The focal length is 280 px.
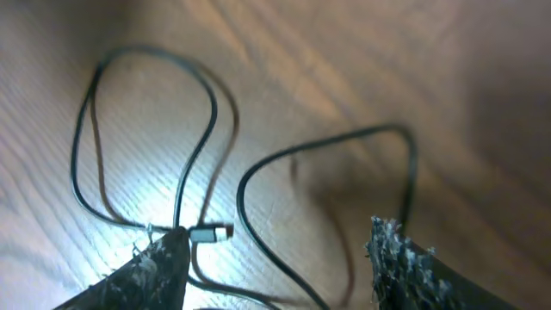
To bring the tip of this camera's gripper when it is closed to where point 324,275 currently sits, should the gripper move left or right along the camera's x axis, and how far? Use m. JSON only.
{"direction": "right", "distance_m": 0.030}

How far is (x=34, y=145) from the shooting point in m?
0.197

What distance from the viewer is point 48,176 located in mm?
194

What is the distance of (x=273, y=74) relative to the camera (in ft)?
0.589

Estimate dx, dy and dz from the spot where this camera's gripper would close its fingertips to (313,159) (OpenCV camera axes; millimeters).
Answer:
(25, -31, 76)

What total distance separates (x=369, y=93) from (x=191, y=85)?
0.115 meters

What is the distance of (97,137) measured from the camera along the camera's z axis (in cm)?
19.2

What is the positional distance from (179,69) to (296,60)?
79mm

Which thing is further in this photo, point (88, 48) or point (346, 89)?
point (88, 48)

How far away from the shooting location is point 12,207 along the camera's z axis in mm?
195

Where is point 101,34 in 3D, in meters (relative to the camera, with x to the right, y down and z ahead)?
(-0.123, -0.086, 0.199)

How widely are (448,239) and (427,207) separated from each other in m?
0.021

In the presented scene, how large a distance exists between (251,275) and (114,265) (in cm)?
9.1

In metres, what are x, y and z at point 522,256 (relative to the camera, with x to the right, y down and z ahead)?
(0.136, 0.056, 0.151)

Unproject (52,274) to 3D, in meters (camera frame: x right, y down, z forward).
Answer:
(-0.149, 0.081, 0.186)

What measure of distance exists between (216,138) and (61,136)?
11.4 centimetres

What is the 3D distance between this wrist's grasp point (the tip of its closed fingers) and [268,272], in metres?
0.082

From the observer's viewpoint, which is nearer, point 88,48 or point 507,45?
point 507,45

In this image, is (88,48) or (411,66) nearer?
(411,66)

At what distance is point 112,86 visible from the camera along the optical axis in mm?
194

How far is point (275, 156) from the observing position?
174 millimetres

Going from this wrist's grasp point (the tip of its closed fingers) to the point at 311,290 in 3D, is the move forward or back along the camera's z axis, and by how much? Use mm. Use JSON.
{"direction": "forward", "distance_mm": 69}

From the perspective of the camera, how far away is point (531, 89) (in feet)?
0.519

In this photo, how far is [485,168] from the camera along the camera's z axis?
0.158 m

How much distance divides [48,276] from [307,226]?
0.582 ft
